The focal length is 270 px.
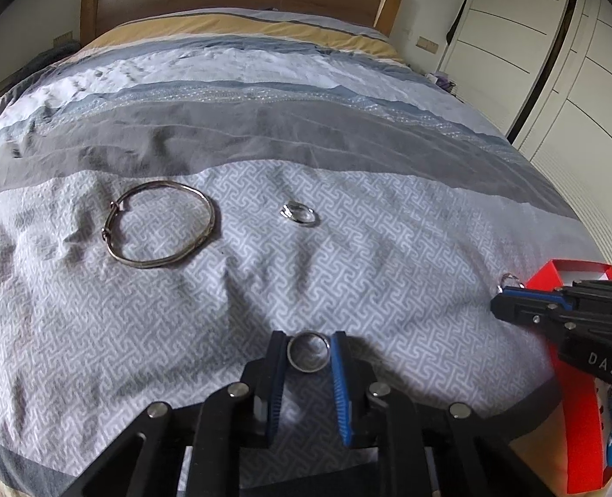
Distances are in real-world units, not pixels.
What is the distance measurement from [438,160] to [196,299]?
0.836 ft

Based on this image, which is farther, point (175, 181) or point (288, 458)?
point (175, 181)

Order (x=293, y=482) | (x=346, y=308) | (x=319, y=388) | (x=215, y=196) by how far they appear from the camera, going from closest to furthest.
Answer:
(x=293, y=482) → (x=319, y=388) → (x=346, y=308) → (x=215, y=196)

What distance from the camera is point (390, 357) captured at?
0.356ft

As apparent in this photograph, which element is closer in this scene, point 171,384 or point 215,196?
point 171,384

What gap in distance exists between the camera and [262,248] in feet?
0.439

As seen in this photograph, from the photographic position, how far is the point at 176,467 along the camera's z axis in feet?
0.160

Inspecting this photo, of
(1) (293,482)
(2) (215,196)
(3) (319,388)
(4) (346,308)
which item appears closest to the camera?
(1) (293,482)

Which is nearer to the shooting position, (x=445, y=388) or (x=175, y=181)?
(x=445, y=388)

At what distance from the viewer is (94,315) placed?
0.296 feet

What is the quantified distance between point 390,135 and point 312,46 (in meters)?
0.722

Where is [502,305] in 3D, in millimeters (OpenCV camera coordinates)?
(122, 32, 130)

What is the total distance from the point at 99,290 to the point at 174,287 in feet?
0.132

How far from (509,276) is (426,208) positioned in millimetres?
84

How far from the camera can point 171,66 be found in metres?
0.370

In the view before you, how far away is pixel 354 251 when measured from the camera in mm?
143

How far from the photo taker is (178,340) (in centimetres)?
9.6

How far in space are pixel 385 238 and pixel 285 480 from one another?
0.441 ft

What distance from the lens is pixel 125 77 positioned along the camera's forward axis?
1.058 feet

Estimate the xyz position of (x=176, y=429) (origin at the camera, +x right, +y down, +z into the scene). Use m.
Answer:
(-0.038, 0.052, 0.058)

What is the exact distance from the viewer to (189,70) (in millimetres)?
354

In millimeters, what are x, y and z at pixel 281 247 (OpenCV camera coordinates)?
(-13, -1, 136)

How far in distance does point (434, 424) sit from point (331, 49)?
3.584 ft
